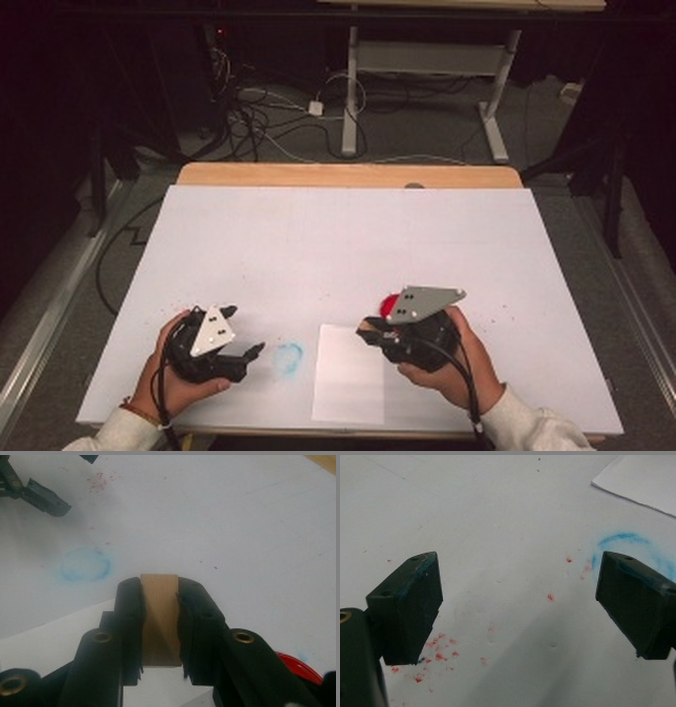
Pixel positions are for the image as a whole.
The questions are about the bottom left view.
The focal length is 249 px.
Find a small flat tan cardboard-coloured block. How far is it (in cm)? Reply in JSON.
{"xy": [159, 620], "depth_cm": 9.7}
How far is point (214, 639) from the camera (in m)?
0.08
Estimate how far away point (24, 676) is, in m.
0.06
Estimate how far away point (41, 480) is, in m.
0.32
